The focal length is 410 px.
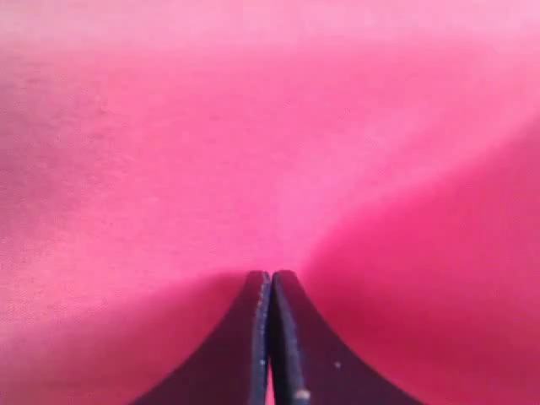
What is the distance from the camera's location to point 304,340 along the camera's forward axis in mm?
81

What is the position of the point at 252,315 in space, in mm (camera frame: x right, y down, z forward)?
(-3, 28, 90)

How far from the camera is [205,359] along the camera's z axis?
0.07 m

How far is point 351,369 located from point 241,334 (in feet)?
0.07

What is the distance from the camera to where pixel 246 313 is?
91 mm

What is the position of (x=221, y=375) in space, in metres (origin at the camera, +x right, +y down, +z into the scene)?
(-0.008, 0.031, 0.068)

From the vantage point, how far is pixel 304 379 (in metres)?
0.07

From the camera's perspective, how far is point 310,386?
0.07m

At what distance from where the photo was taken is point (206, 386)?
6.5 centimetres

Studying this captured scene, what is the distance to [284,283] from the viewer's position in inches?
4.18

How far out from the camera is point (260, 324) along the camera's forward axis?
0.09 metres

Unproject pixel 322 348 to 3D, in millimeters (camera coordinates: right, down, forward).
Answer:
(10, 30, 78)

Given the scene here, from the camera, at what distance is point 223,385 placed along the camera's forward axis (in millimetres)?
65

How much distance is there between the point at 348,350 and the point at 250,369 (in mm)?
19
